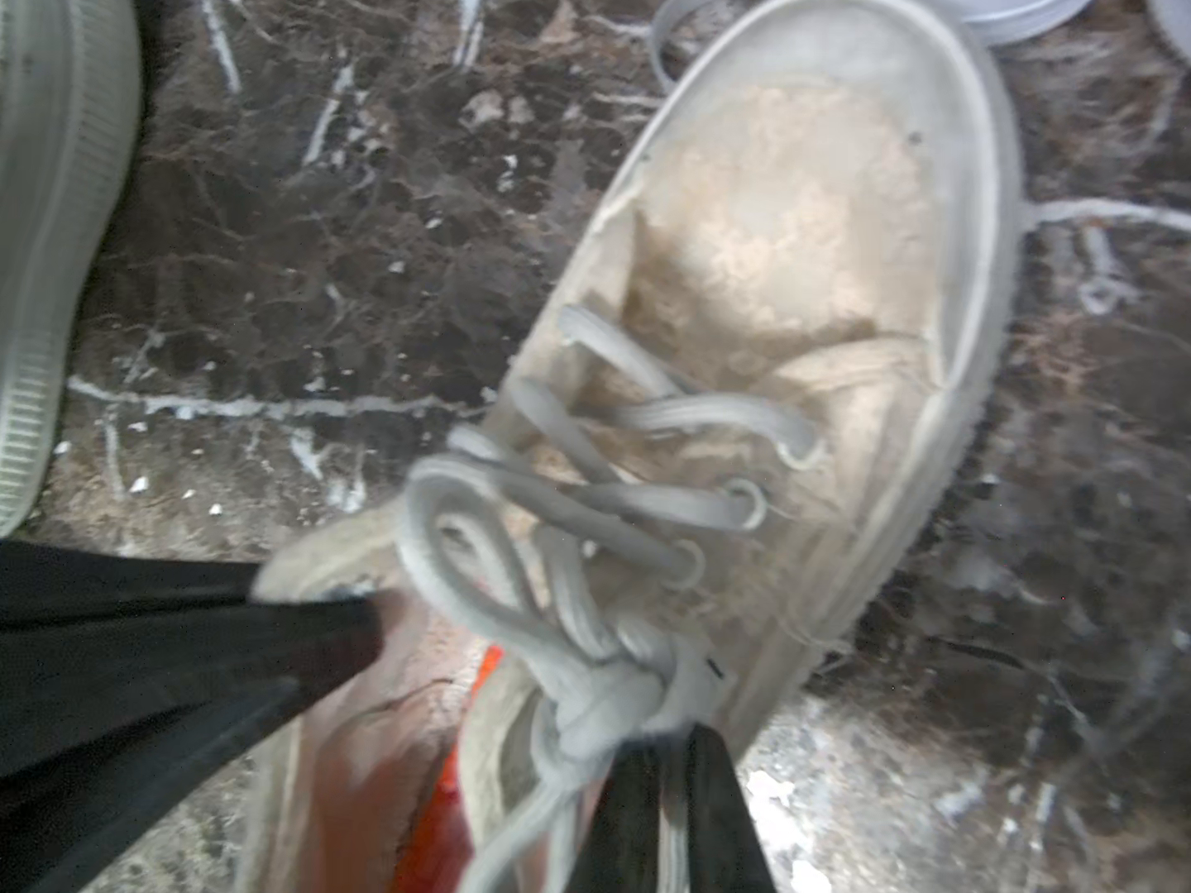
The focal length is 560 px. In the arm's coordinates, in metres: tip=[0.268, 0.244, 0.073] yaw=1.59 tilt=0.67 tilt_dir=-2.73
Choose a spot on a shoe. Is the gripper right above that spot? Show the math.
Shoe: pixel (5, 36)
Spot straight below the gripper: (730, 672)
Offset right in the image ≈ -0.259 m
Offset up in the image ≈ 0.203 m
Image right, in the arm's axes = (cos(yaw), sin(yaw)) = (cos(1.59), sin(1.59)) = (-0.019, 1.000)
Image up, in the arm's axes = (-sin(yaw), cos(yaw)) = (-1.000, -0.019)
Move = offset right * image right + offset up * image up = -0.259 * (-0.019, 1.000) + 0.203 * (-1.000, -0.019) = (-0.198, -0.263) m
Target = tip + move = (0.268, 0.244) + (-0.198, -0.263) = (0.070, -0.019) m
Distance to move = sqrt((-0.198)^2 + (-0.263)^2) = 0.329 m
Lined up (within 0.02 m)? 0.329 >= 0.02, so no
